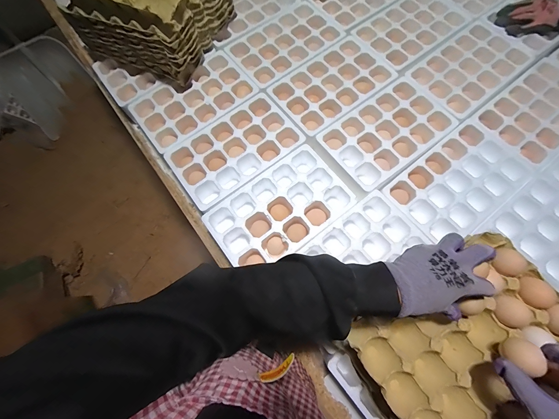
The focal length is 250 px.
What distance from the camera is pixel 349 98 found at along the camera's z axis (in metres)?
0.640

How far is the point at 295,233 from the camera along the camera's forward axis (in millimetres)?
540

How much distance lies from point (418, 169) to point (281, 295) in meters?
0.462

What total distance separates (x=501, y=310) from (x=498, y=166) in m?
0.372

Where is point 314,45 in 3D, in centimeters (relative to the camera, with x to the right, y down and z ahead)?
(9.7, -45.0, 67.9)

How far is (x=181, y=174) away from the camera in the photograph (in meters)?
0.574

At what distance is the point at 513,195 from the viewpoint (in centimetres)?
52.6

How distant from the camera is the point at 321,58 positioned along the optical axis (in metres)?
0.657

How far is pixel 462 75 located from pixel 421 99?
0.141m

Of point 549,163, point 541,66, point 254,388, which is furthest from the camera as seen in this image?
point 541,66

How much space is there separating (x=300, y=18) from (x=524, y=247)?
2.603 ft

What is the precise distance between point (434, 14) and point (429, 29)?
74mm

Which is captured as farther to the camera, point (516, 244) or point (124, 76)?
point (124, 76)

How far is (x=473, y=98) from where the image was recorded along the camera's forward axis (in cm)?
61.1

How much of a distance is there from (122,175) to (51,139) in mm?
560

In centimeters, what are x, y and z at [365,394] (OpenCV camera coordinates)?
(14.7, 31.5, 42.0)

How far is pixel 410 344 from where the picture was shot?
0.347m

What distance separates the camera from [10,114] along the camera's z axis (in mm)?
1663

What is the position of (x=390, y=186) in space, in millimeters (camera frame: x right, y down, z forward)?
(242, -51, 540)

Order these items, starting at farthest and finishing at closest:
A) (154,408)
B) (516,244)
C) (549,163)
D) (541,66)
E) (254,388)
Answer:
1. (541,66)
2. (549,163)
3. (516,244)
4. (254,388)
5. (154,408)

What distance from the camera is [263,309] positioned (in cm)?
27.2

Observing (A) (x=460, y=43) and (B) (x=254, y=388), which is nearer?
(B) (x=254, y=388)

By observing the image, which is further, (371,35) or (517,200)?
(371,35)
